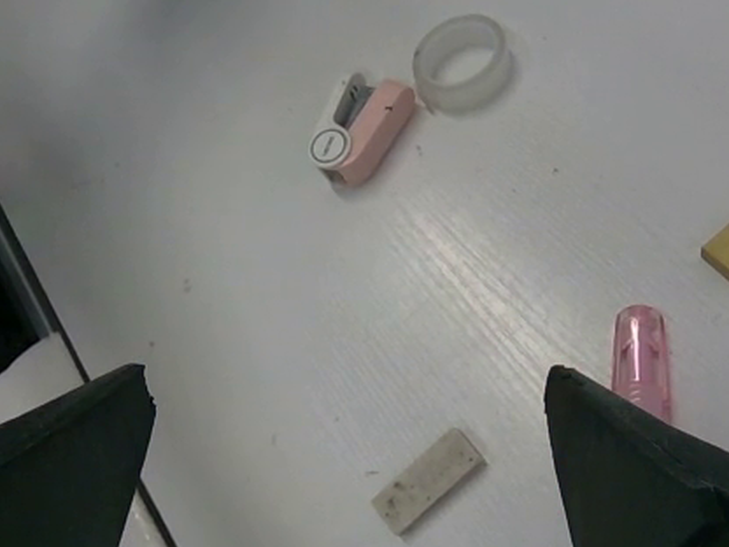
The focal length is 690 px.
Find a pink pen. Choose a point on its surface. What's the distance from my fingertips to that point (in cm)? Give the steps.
Where the fingertips would meet: pixel (345, 383), depth ≈ 14.9 cm
Pink pen: pixel (640, 374), depth ≈ 30.2 cm
Forward = object depth - fingertip depth = 30.2 - 14.9 = 15.3 cm
Right of the fingertips ≈ 12.4 cm
Down from the fingertips ≈ 1.6 cm
Total distance = √(forward² + right² + down²) = √(15.3² + 12.4² + 1.6²) = 19.8 cm
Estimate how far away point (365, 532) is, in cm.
33.0
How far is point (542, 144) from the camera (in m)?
0.360
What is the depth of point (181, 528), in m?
0.367
